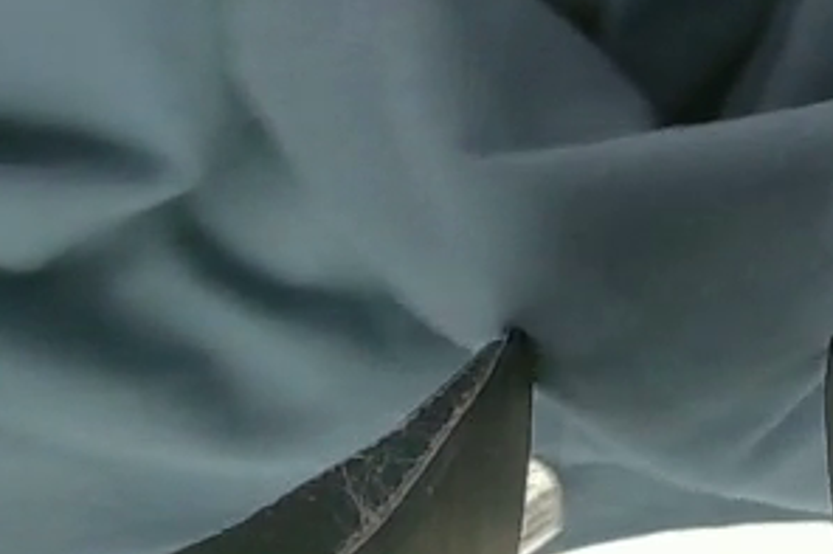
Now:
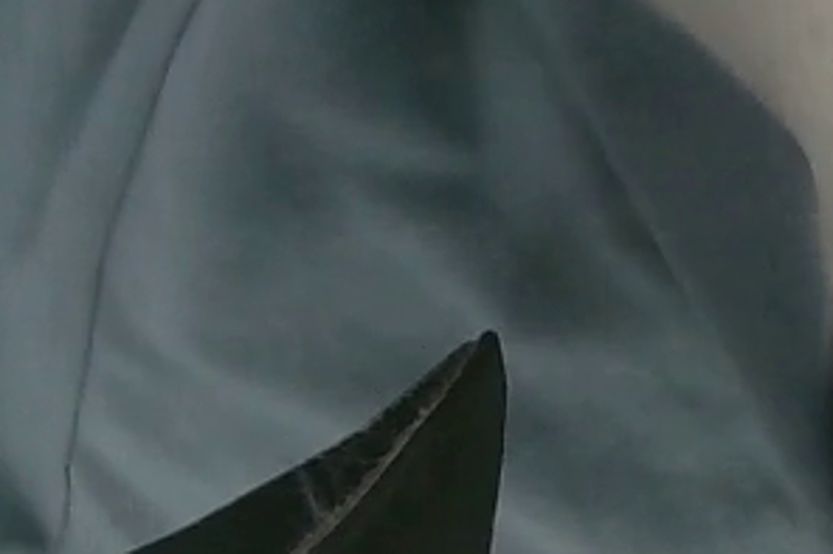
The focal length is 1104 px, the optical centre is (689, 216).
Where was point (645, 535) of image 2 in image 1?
out of view
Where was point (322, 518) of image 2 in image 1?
on the gripper
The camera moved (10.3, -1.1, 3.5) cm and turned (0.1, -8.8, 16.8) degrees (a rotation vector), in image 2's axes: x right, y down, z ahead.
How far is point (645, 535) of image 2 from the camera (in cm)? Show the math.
Match in image 1: out of view, so can't triangulate
Estimated depth ≈ 16.7 cm
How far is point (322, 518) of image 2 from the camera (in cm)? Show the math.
Match in image 1: it moves with the camera, so can't triangulate
Estimated depth ≈ 8.9 cm
